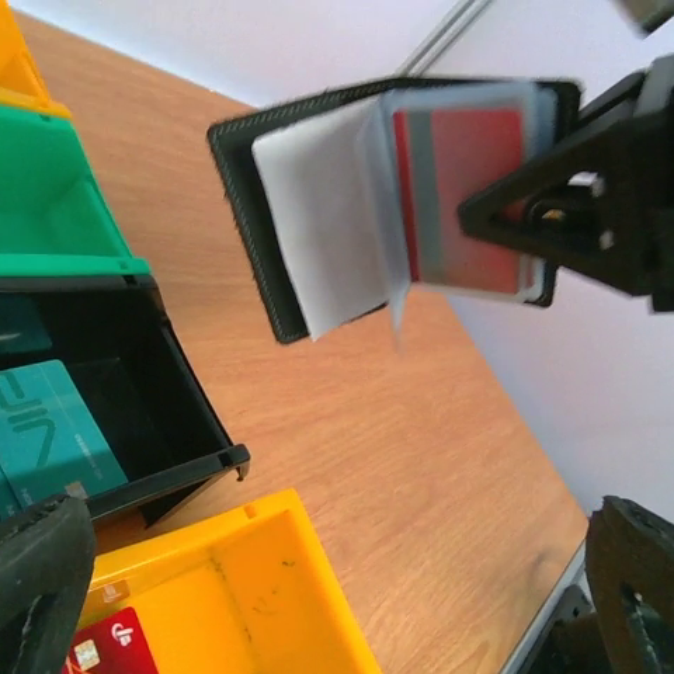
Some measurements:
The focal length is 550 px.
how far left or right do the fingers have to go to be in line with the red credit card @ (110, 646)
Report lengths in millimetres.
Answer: 106 millimetres left
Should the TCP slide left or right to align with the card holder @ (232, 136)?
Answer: left
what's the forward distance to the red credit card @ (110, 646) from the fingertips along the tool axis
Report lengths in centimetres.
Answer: roughly 9.0 centimetres
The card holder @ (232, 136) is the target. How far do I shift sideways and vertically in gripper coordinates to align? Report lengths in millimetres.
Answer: 45 millimetres left / 46 millimetres up
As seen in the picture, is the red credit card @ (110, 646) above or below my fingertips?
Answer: below
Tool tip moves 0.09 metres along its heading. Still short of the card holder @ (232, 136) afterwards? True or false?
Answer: true
